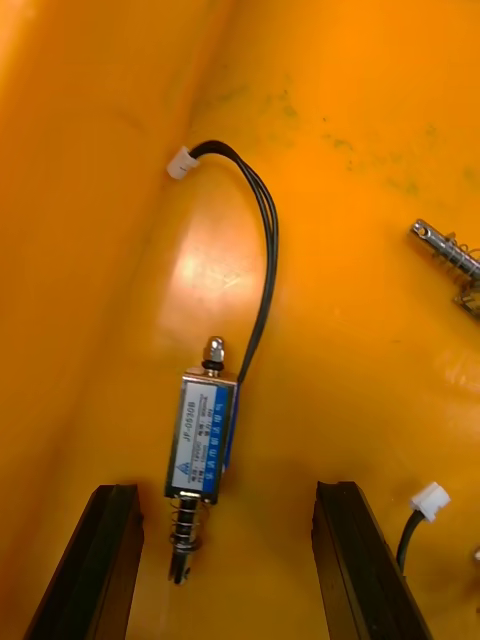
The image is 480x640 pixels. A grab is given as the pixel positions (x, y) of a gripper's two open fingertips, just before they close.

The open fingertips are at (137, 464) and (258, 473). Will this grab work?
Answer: Yes

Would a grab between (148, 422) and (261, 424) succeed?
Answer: Yes

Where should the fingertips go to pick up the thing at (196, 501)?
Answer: [[130, 447], [265, 469]]

